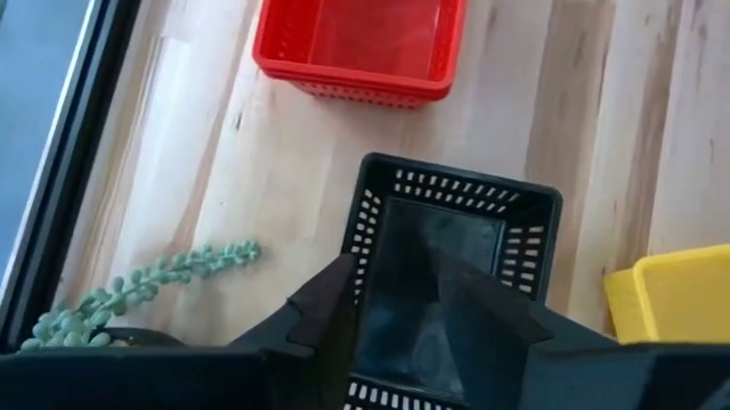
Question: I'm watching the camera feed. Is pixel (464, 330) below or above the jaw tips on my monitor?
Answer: Below

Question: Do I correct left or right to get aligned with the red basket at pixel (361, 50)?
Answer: Left

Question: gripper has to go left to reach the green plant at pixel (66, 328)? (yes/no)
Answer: Yes

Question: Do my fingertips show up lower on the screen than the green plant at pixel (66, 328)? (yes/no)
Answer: No

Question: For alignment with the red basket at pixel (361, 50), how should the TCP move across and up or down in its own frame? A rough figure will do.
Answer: Left by 2 centimetres, up by 7 centimetres

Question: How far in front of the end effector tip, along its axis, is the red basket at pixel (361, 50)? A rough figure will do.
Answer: Approx. 20 centimetres

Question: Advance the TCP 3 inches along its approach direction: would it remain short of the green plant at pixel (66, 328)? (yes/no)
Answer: Yes

